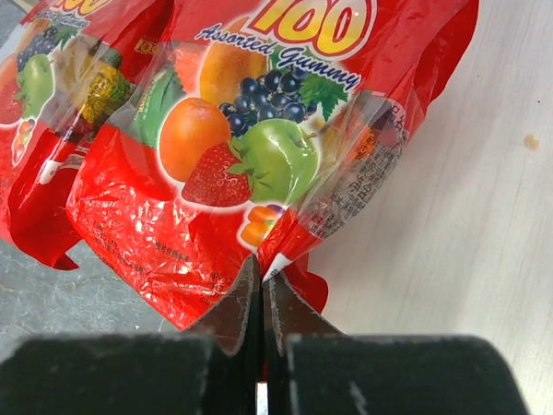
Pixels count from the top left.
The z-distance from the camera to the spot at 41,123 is 18 cm.
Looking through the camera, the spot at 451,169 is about 17 cm away.
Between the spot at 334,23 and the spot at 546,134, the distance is 10 cm.
